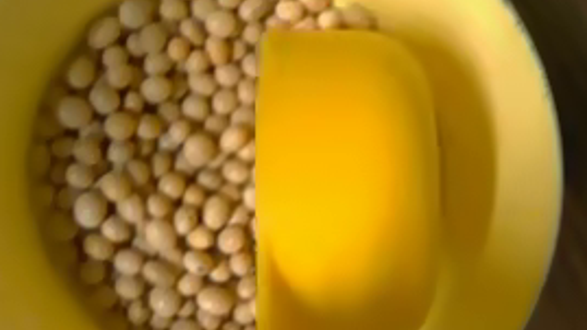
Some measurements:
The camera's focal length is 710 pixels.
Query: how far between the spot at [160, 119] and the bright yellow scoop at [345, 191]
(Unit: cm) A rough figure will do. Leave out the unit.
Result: 6
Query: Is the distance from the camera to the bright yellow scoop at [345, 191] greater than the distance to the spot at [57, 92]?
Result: no
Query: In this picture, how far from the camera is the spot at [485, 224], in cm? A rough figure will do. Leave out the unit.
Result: 15
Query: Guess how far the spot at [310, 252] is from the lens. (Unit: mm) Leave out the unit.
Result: 119
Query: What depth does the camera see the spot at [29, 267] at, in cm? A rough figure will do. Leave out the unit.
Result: 15
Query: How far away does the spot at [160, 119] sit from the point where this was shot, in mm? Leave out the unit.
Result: 160
